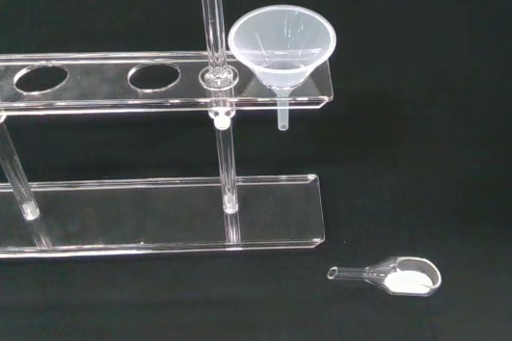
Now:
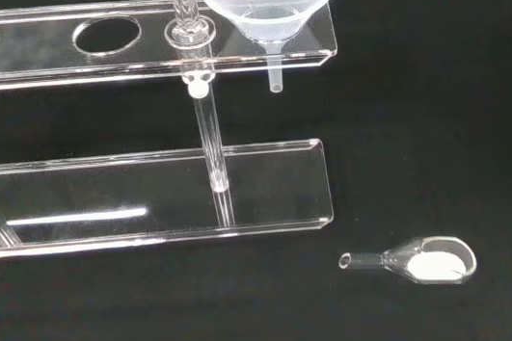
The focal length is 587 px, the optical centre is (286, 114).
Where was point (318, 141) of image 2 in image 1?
[315, 176]
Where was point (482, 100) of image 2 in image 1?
[456, 150]
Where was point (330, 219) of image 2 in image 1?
[322, 240]
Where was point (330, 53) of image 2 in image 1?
[327, 99]
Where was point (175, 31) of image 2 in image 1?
[206, 76]
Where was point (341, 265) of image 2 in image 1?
[329, 276]
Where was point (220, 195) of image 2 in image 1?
[230, 215]
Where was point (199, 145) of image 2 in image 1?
[215, 174]
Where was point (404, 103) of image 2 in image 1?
[390, 149]
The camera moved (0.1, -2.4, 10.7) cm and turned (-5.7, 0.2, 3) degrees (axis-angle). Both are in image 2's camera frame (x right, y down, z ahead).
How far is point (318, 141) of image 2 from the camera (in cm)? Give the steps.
Match in image 1: (315, 176)
Lens distortion: small
With the camera's turn undone = (315, 176) rotated by (5.7, -0.2, -3) degrees = (314, 116)
Disparity in y = 116 − 141 = -25 px
Pixels from centre = 116 − 114 = 2 px
Depth = (focal length × move down − pixels from centre × move ahead) / disparity = (587 × (-2.4) − 2 × 10.7) / (-25) = (-1408.8 − 21.4) / (-25) = -1430.2 / (-25) = 57.2 cm
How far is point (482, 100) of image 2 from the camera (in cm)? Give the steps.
Match in image 1: (456, 150)
Lens distortion: small
With the camera's turn undone = (456, 150) rotated by (5.7, -0.2, -3) degrees = (454, 83)
Disparity in x = 454 − 482 = -28 px
Pixels from centre = 454 − 286 = 168 px
Depth = (focal length × move right − pixels from centre × move ahead) / disparity = (587 × 0.1 − 168 × 10.7) / (-28) = (58.7 − 1797.6) / (-28) = -1738.9 / (-28) = 62.1 cm
